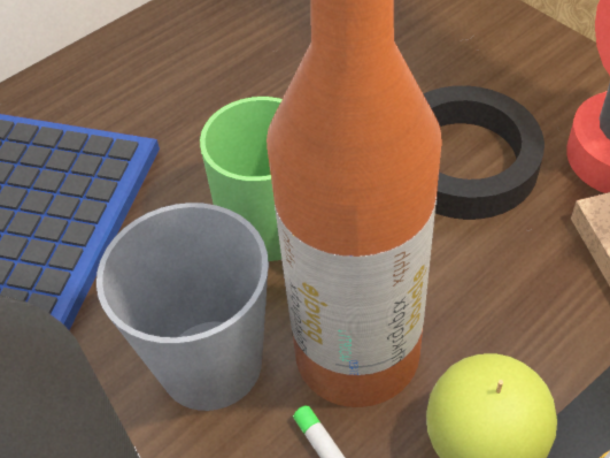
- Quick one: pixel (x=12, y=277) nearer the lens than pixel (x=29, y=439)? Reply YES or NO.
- NO.
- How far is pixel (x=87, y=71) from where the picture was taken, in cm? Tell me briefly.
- The estimated depth of pixel (x=87, y=71) from the camera is 67.8 cm.
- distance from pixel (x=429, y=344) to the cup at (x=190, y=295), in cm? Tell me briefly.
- Taking depth into account, pixel (x=429, y=344) and the cup at (x=190, y=295) are 14.7 cm apart.
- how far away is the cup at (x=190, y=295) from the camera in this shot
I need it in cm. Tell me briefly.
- The cup at (x=190, y=295) sits 50.5 cm from the camera.
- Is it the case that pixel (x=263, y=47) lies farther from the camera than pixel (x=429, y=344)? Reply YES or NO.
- YES.
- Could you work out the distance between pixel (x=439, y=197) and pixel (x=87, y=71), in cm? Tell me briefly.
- As the crow flies, pixel (x=439, y=197) to pixel (x=87, y=71) is 30.5 cm.
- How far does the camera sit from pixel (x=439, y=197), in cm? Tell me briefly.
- Pixel (x=439, y=197) appears at a camera distance of 55.7 cm.
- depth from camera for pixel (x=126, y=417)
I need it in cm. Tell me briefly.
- Relative to the camera, pixel (x=126, y=417) sits at a depth of 49.5 cm.
